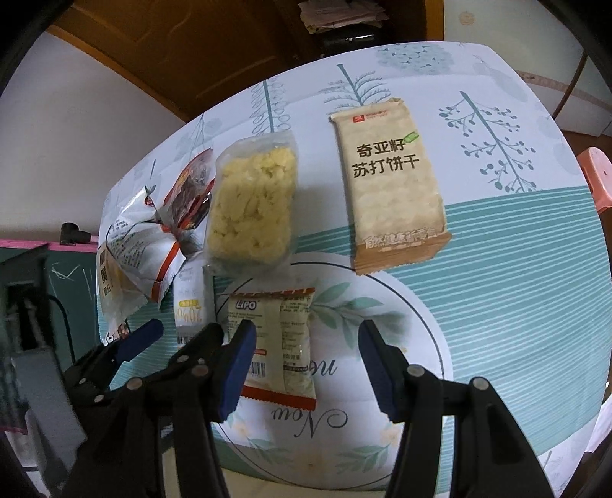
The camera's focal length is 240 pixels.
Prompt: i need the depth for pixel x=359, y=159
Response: It's 143 millimeters away.

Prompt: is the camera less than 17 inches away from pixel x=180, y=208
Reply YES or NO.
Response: YES.

